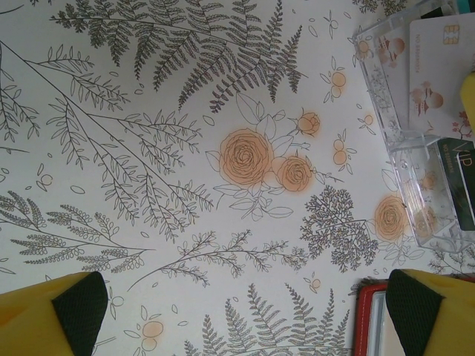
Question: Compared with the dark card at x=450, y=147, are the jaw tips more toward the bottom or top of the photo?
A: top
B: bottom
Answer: B

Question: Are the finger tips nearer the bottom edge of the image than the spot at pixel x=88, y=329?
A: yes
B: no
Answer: B

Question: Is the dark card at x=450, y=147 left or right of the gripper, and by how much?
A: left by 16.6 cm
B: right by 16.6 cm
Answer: B

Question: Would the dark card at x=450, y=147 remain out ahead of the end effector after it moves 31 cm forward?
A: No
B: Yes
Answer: A

